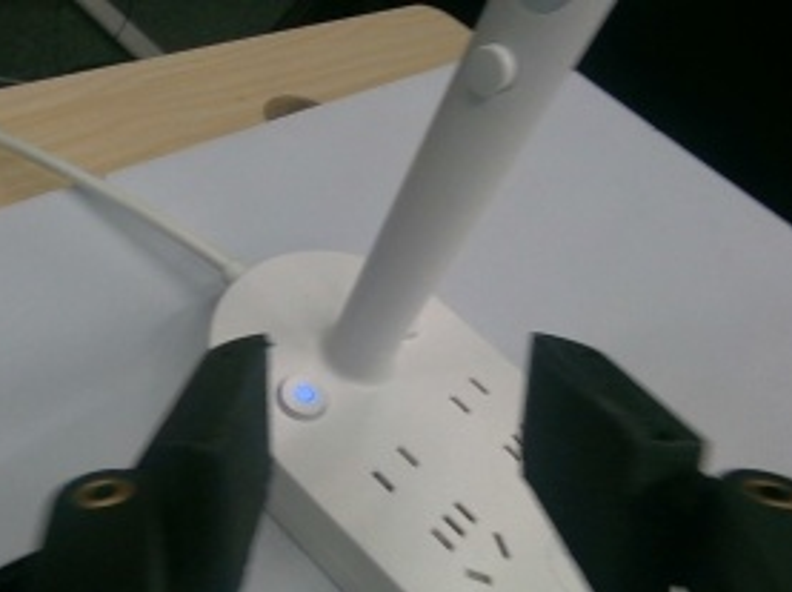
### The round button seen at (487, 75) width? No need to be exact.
1 cm

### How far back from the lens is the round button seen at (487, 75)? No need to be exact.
12 cm

